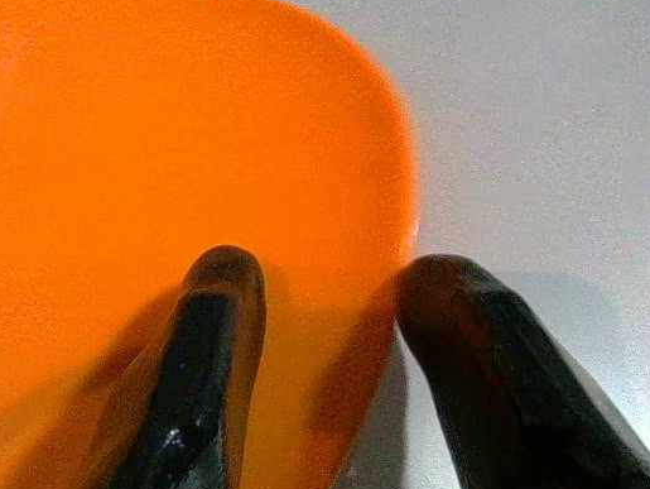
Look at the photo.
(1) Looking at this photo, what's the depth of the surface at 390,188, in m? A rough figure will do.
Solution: 0.12 m or so.
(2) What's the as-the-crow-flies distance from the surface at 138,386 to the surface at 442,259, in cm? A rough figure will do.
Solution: They're about 6 cm apart.
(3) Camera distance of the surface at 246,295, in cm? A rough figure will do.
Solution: Close to 8 cm.
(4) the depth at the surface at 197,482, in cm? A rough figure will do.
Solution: Roughly 6 cm from the viewpoint.
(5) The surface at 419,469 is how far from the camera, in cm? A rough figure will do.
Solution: It's 9 cm away.
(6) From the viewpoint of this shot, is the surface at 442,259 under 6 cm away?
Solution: No
